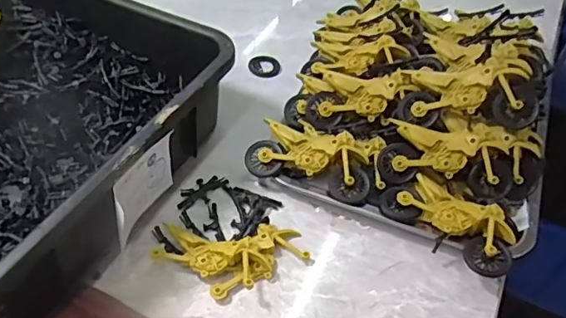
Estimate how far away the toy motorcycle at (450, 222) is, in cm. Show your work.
Edge pixels: (383, 193), (512, 259)
Physical size ≈ 13.1 cm
Size in pixels = sqrt((512 - 383)^2 + (259 - 193)^2) = 145 px
Focal length ≈ 520 px
Distance from the camera = focal length * physical size / size in pixels = 520 * 13.1 / 145 = 47.0 cm
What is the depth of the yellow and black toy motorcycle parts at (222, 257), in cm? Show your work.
Edge pixels: (152, 257), (310, 257)
Physical size ≈ 13.6 cm
Size in pixels = 310 - 152 = 158 px
Distance from the camera = focal length * physical size / size in pixels = 520 * 13.6 / 158 = 44.8 cm
